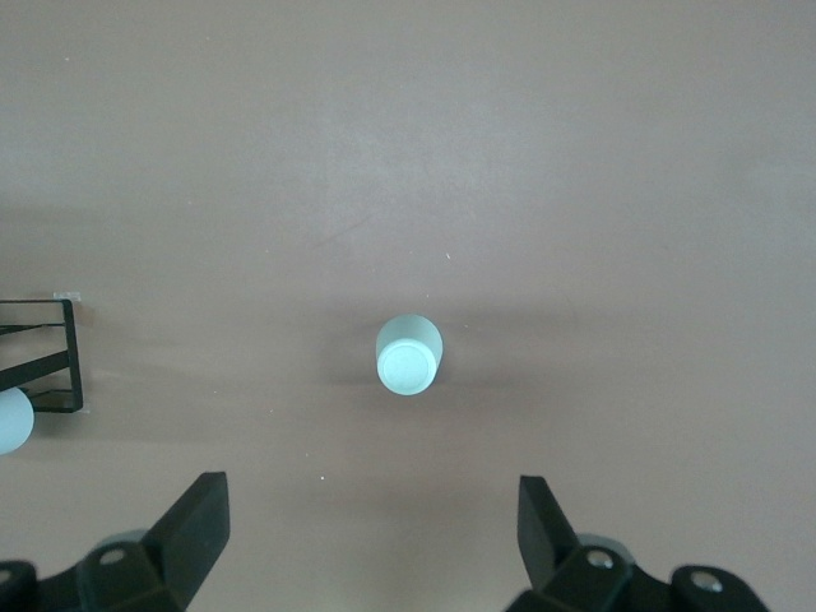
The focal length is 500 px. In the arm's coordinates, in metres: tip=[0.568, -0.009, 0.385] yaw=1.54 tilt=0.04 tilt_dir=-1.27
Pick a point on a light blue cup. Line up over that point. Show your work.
Light blue cup: at (409, 341)
Spot straight below the gripper: (409, 321)
Error right in the picture ≈ 0.001 m
Error up in the picture ≈ -0.011 m
Picture right, in the arm's axes = (cos(yaw), sin(yaw)) = (cos(1.54), sin(1.54)) = (0.031, 1.000)
Picture up, in the arm's axes = (-sin(yaw), cos(yaw)) = (-1.000, 0.031)
Move = error right · picture right + error up · picture up = 0.001 · (0.031, 1.000) + (-0.011) · (-1.000, 0.031) = (0.011, 0.001) m
Goal = tip + move = (0.568, -0.009) + (0.011, 0.001) = (0.579, -0.008) m
Distance to move = √(0.011² + 0.001²) = 0.011 m
Lined up already (within 0.02 m)? 0.011 < 0.02, so yes
